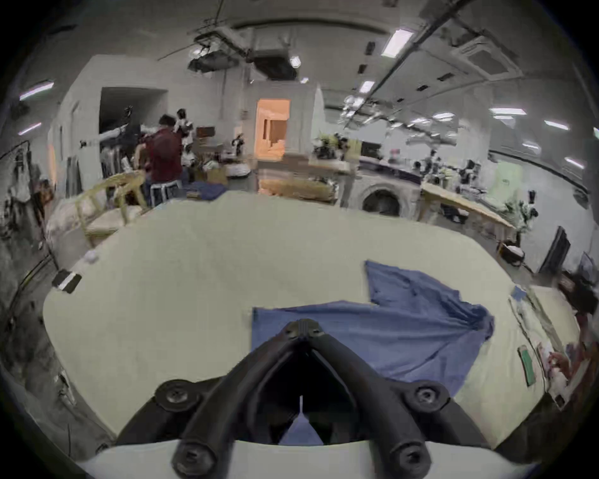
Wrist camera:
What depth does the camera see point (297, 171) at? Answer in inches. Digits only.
56.6

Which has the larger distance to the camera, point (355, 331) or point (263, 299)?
point (263, 299)

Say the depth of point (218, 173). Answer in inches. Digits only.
94.9

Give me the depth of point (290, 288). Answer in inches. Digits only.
16.4

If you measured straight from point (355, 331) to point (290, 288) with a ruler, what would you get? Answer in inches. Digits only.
7.0

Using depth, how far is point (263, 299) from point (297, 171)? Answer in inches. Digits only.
50.1

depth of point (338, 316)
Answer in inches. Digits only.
14.0

